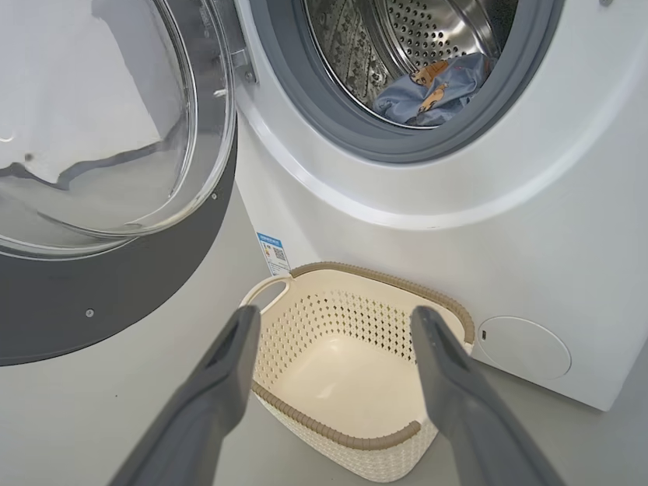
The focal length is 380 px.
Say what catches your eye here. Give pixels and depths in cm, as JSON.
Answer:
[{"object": "cream basket", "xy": [386, 283], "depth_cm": 50.7}, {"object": "round service cap", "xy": [523, 347], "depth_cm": 43.6}, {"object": "light blue bear-print clothes", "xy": [436, 92], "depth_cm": 45.8}, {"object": "washing machine", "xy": [565, 208], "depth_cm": 32.0}, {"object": "blue label sticker", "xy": [274, 253], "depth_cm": 67.7}]

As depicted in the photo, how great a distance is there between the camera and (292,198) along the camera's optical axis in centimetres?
55.1

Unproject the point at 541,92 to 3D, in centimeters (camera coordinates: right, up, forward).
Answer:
(16.9, 11.7, 29.8)

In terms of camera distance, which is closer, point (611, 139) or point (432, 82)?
point (611, 139)

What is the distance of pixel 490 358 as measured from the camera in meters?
0.483

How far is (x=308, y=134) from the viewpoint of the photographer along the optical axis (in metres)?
0.483

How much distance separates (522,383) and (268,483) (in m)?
0.341

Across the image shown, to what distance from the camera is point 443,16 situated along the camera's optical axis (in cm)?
62.3

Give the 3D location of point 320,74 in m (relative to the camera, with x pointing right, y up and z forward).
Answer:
(-0.004, 0.212, 0.484)

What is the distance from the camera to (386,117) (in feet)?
1.646

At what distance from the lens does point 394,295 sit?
0.507 m

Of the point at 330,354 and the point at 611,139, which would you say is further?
the point at 330,354

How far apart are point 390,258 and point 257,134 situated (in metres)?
0.245

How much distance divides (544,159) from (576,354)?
0.720ft

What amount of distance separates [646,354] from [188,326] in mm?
704

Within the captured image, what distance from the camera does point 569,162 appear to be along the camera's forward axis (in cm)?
30.1

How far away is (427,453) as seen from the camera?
43.2cm
